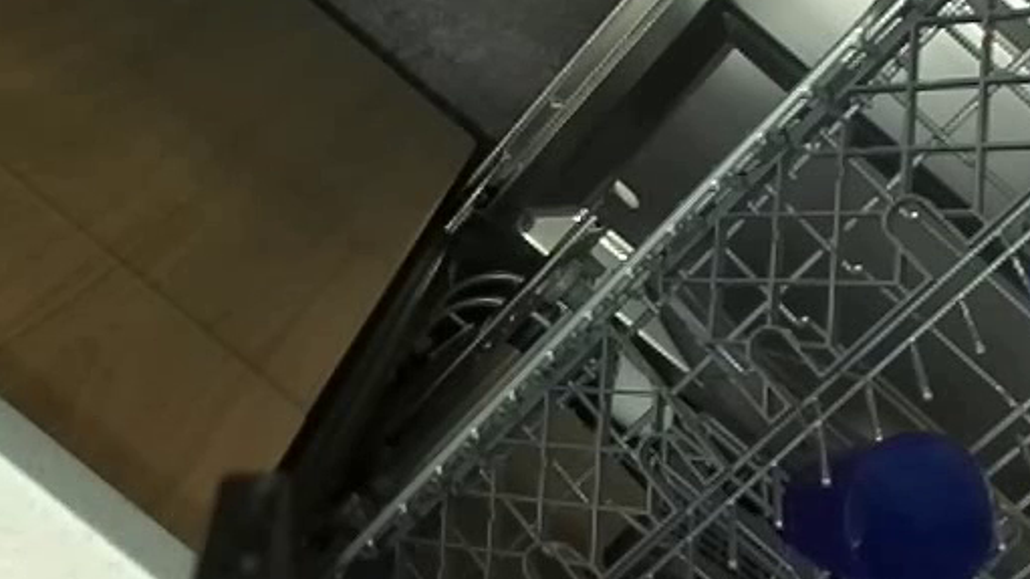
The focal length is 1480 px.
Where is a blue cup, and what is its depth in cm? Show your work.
Position in the image: (889, 525)
Edge pixels: (799, 477), (996, 543)
Size in the image = √((996 − 799)² + (543 − 477)²) = 208 px
Physical size ≈ 8.9 cm
Depth = focal length × physical size / size in the image = 1480 × 8.9 / 208 = 63.3 cm
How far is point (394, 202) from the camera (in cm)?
100.1
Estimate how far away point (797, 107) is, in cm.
61.7
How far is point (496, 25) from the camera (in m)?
1.289
